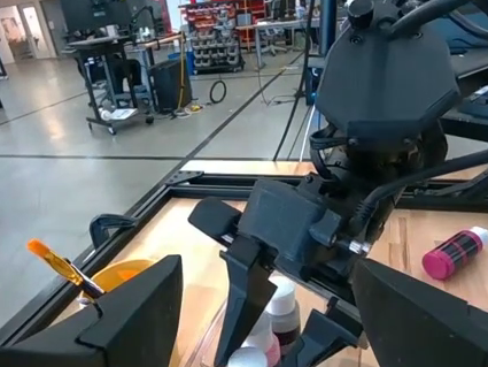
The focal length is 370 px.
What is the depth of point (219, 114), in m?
4.31
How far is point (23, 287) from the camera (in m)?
1.96
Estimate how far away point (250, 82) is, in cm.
537.8
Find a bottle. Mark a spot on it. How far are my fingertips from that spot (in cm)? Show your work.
Where the fingertips would meet: at (269, 272), depth ≈ 11.0 cm
Bottle: at (459, 249), depth ≈ 43.9 cm
Forward = object depth - fingertip depth = 43.9 - 11.0 = 32.9 cm
Right of the fingertips ≈ 25.7 cm
Down from the fingertips ≈ 3.1 cm
Total distance = √(forward² + right² + down²) = √(32.9² + 25.7² + 3.1²) = 41.9 cm
